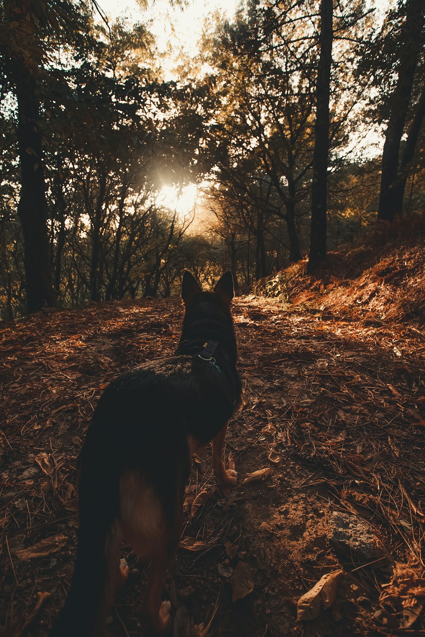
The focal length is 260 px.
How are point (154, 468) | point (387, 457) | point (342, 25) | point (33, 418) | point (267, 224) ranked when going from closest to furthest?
point (154, 468)
point (387, 457)
point (33, 418)
point (342, 25)
point (267, 224)

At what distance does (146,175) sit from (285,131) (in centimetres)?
758

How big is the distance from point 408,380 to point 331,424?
1.23m

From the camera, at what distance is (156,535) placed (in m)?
1.42

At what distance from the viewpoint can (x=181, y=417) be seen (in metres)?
1.57

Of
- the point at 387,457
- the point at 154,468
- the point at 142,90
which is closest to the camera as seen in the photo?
the point at 154,468

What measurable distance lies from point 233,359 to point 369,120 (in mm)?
13737

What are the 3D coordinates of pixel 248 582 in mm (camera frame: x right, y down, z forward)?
(205, 1503, 1495)

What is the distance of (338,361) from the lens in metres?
3.73

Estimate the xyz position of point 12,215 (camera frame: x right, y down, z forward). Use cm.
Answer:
(-1366, -705, 1788)

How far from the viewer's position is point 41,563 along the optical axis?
5.24 feet

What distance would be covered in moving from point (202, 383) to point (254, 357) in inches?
99.1

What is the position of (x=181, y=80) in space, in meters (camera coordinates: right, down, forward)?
(-1.50, -11.45, 12.59)

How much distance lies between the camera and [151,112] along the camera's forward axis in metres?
8.68

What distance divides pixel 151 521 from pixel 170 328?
4.59 m

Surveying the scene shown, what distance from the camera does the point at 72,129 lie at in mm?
4406

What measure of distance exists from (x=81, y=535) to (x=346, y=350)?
393cm

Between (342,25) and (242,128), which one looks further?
(242,128)

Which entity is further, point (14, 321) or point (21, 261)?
point (21, 261)

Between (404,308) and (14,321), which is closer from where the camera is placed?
(404,308)

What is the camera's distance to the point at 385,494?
6.22 ft

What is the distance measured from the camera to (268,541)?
1691 millimetres

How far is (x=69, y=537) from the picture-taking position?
1.75 m
